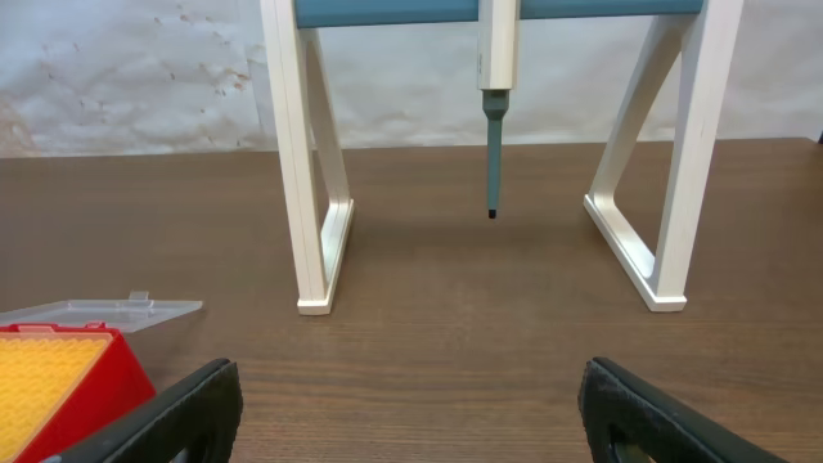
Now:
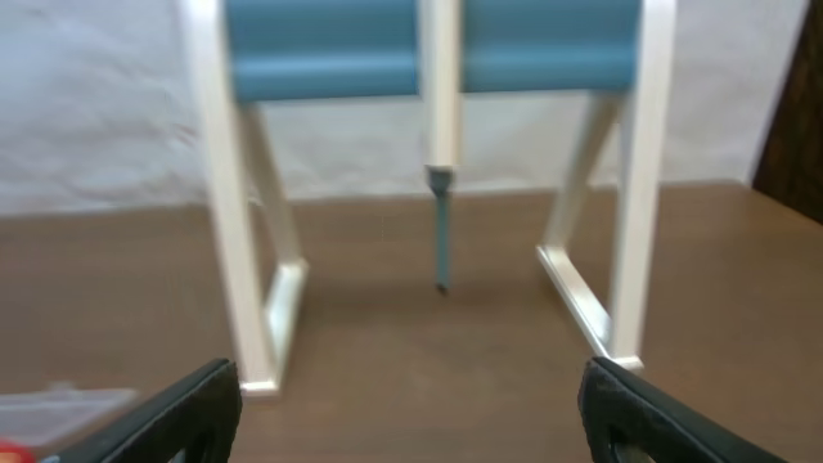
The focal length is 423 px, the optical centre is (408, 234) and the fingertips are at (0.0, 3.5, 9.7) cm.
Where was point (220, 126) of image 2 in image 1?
[284, 51]
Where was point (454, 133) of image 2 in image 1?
[514, 52]
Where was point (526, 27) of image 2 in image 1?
out of view
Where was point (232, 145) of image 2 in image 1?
[296, 68]
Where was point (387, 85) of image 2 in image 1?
[448, 10]
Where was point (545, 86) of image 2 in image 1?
[609, 12]
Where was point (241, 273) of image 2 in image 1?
[302, 194]
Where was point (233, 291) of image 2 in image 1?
[293, 212]
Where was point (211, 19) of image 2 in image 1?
out of view
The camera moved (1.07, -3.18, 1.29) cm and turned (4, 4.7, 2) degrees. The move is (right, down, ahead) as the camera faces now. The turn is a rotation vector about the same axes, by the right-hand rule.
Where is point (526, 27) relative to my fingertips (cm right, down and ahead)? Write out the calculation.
Match in image 1: out of view, so can't triangulate
Depth by eye ≈ 26.8 cm
Right of the camera = (x - centre x) × depth / focal length = (526 - 408) × 26.8 / 423 = 7.5 cm
Down from the camera = (y - centre y) × depth / focal length = (27 - 234) × 26.8 / 423 = -13.1 cm
Offset = (right, down, depth) - fingertips = (7.5, -13.1, 26.8) - (0.0, 3.5, 9.7) = (7.5, -16.6, 17.1) cm
Between the fingers? no
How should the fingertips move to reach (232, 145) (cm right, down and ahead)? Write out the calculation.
Match in image 1: (296, 68)
Lens distortion: small
With the camera's turn undone = (296, 68) rotated by (-4, -4.7, -2) degrees = (256, 102)
Parallax in y = 102 - 145 = -43 px
Pixels from centre = 102 - 234 = -132 px
Depth = (focal length × move down - pixels from centre × move ahead) / parallax = (423 × (-3.18) - (-132) × 1.29) / (-43) = (-1345.14 - (-170.28)) / (-43) = -1174.86 / (-43) = 27.3 cm
Right of the camera = (x - centre x) × depth / focal length = (232 - 408) × 27.3 / 423 = -11.4 cm
Down from the camera = (y - centre y) × depth / focal length = (145 - 234) × 27.3 / 423 = -5.7 cm
Offset = (right, down, depth) - fingertips = (-11.4, -5.7, 27.3) - (0.0, 3.5, 9.7) = (-11.4, -9.2, 17.6) cm
Between the fingers? no
